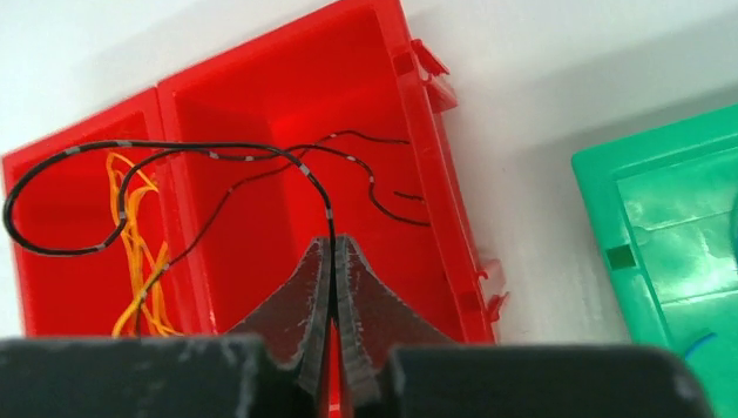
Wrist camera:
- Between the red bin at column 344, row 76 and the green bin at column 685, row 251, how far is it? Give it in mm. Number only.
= 167
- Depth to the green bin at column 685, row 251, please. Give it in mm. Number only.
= 219
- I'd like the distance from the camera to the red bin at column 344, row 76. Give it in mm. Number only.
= 241
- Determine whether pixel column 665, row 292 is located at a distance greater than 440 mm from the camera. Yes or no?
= No.
